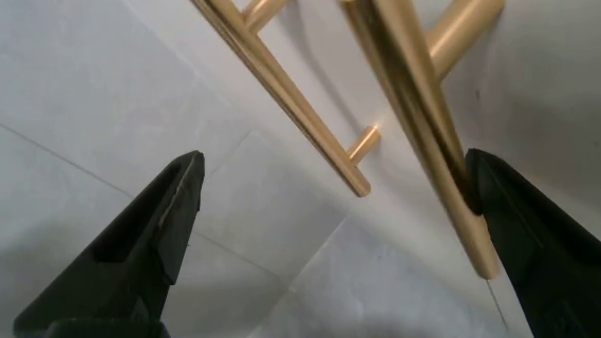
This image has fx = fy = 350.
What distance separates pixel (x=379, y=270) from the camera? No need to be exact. 722 millimetres
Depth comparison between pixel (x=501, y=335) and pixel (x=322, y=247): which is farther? Pixel (x=322, y=247)
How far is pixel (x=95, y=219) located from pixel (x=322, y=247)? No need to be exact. 490 millimetres
